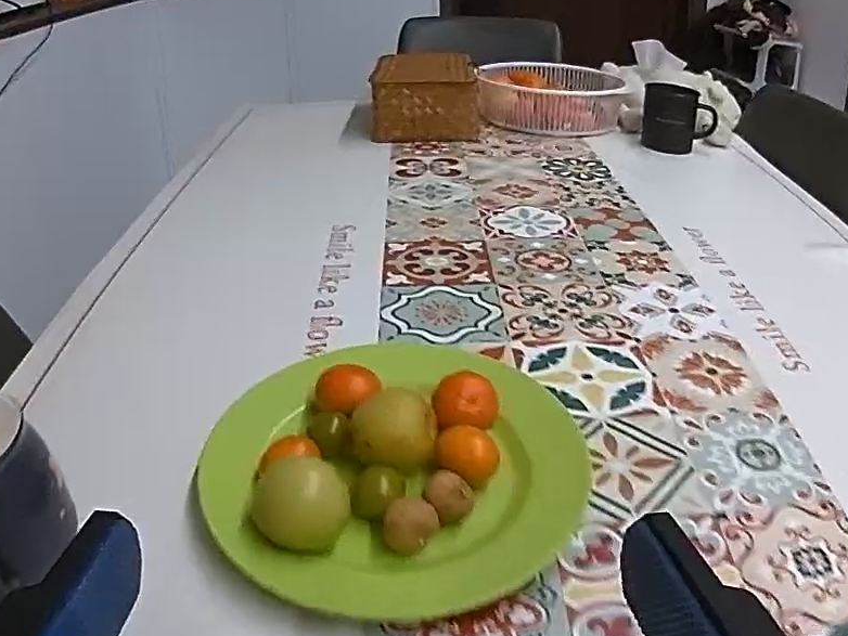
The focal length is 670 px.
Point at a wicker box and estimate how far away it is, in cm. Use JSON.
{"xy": [421, 93], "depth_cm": 90.9}
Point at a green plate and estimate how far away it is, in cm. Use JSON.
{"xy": [524, 519], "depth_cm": 33.4}
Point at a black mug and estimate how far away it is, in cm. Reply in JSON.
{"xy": [668, 113], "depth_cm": 87.9}
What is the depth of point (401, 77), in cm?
92.6
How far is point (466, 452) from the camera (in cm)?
35.5
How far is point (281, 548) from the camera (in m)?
0.321
